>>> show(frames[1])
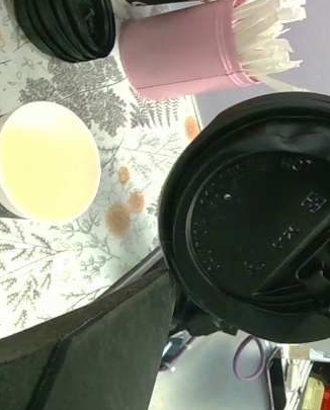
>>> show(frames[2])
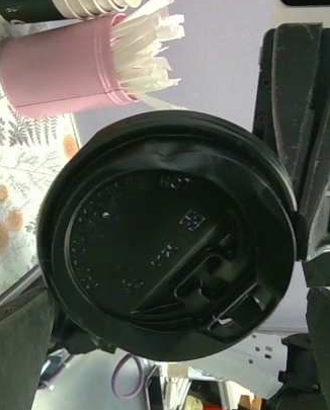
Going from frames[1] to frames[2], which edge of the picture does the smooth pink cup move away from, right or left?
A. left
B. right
B
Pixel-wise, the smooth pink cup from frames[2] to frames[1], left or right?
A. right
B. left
A
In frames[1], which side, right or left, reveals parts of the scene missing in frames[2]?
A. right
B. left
B
